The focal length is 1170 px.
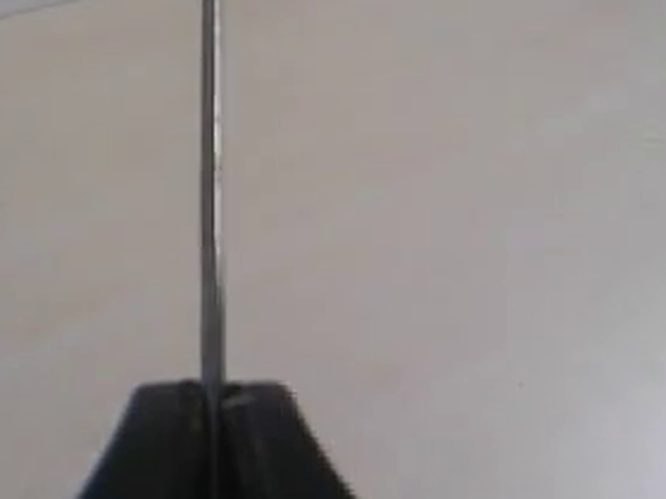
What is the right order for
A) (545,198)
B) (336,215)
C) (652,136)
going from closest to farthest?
(336,215) < (545,198) < (652,136)

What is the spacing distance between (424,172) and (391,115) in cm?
4.0

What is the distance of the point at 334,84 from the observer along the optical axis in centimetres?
54.5

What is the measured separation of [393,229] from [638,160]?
0.156 metres

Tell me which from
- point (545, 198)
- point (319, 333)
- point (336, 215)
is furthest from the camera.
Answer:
point (545, 198)

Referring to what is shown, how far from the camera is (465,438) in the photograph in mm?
406

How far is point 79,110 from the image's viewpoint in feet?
1.555

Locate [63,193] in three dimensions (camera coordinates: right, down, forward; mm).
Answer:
(-102, -21, 435)

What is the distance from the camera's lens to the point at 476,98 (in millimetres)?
573

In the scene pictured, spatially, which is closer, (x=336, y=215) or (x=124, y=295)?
(x=124, y=295)

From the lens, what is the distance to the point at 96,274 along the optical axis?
0.409m

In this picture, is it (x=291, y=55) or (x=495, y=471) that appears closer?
(x=495, y=471)

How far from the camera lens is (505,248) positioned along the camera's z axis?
49.1cm

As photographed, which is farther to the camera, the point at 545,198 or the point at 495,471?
the point at 545,198

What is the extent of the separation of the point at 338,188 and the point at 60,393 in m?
0.165

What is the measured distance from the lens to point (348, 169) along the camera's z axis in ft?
1.637

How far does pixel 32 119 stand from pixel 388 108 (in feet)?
0.556

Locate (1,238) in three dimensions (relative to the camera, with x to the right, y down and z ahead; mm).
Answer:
(-118, -3, 407)

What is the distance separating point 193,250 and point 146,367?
0.062 meters

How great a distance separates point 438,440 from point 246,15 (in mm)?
256

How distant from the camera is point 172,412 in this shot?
0.107 meters

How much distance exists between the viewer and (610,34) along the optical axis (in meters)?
0.663

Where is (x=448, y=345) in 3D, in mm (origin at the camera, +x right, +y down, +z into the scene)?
(41, 35, 437)
